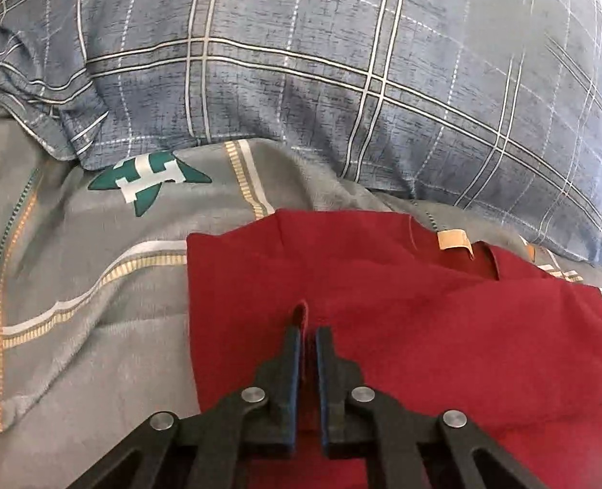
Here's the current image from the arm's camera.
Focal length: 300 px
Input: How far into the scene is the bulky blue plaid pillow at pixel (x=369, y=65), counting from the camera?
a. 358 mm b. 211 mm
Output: b
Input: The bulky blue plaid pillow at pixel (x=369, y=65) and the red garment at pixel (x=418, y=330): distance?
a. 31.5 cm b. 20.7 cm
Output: b
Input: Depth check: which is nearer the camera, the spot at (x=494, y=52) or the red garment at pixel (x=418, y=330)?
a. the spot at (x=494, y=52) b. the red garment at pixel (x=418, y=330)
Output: b
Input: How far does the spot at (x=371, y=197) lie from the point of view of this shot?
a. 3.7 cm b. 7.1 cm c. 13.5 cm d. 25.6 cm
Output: d
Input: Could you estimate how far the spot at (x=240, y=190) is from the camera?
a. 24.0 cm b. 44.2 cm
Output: a
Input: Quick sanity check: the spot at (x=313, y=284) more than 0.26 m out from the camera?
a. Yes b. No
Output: b
